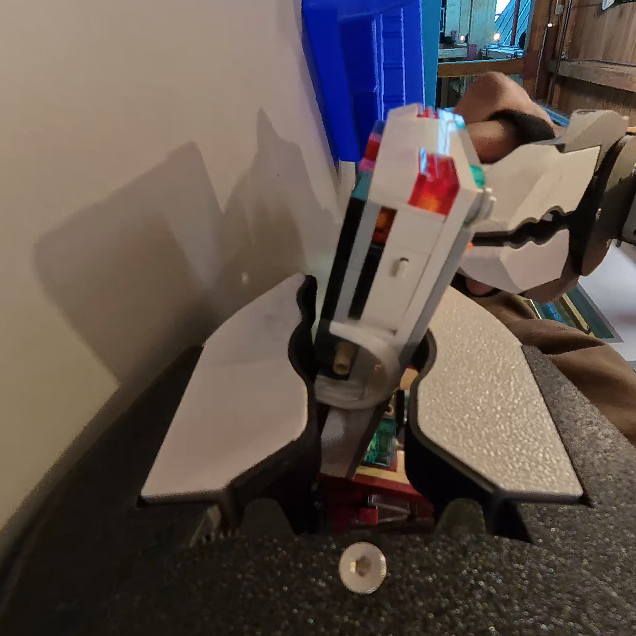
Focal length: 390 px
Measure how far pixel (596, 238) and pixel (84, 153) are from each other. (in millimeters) 217
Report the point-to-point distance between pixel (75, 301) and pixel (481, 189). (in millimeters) 80
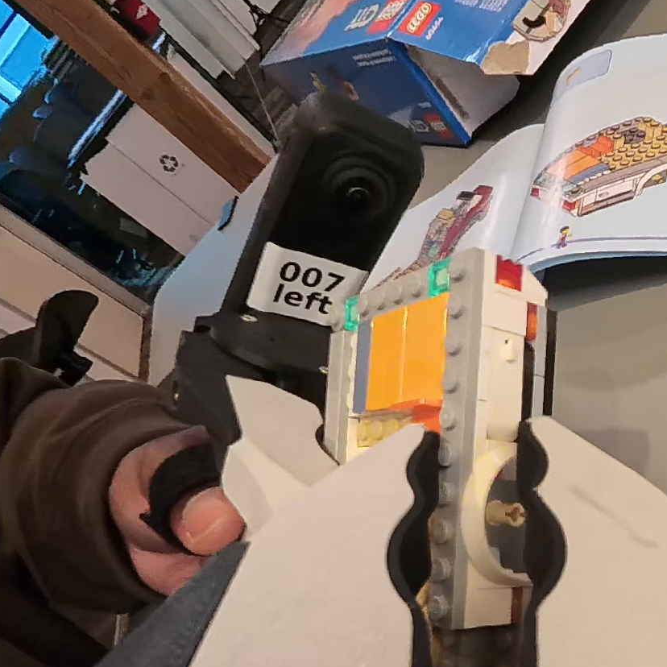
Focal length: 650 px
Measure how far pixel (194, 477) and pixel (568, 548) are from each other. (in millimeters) 138
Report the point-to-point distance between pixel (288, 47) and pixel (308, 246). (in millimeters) 379
